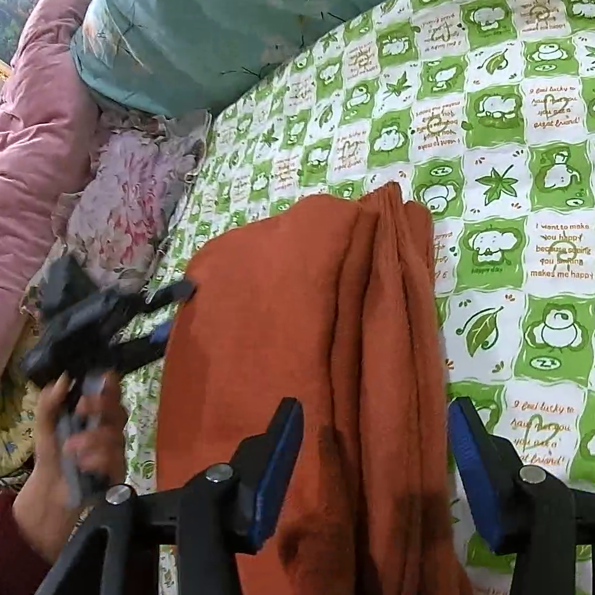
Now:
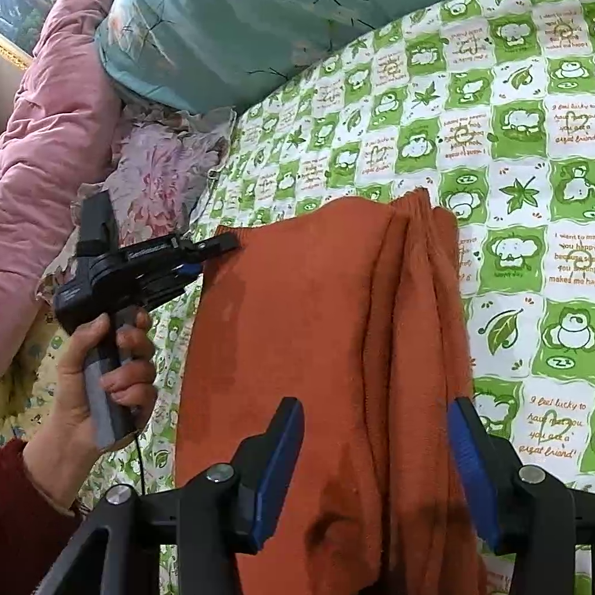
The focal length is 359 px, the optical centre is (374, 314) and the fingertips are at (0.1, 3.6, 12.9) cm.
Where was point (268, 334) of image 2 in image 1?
[238, 343]
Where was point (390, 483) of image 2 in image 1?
[364, 495]
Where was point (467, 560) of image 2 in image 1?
[448, 573]
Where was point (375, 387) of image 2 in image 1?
[344, 394]
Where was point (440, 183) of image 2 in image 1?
[413, 176]
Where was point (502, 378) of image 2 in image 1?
[482, 382]
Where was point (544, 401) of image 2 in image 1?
[528, 406]
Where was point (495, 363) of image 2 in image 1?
[474, 366]
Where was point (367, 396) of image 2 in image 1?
[336, 403]
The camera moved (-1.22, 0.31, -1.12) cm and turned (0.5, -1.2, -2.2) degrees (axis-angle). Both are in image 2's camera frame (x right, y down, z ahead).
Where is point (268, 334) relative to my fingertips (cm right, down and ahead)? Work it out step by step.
Match in image 1: (238, 343)
Lens distortion: too large to triangulate
Estimated depth ≈ 23.4 cm
Right of the camera ≈ -7.1 cm
Down from the camera ≈ 1.4 cm
From the fingertips = (right, down, depth) − fingertips = (-7.1, 1.4, 23.4) − (0.1, 3.6, 12.9) = (-7.2, -2.2, 10.5) cm
Is that point where the fingertips would close? no
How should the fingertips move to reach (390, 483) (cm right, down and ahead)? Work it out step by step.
Match in image 1: (364, 495)
Lens distortion: too large to triangulate
Estimated depth ≈ 14.9 cm
Right of the camera ≈ 0.8 cm
Down from the camera ≈ 7.7 cm
From the fingertips = (right, down, depth) − fingertips = (0.8, 7.7, 14.9) − (0.1, 3.6, 12.9) = (0.7, 4.1, 2.0) cm
Is that point where the fingertips would close? no
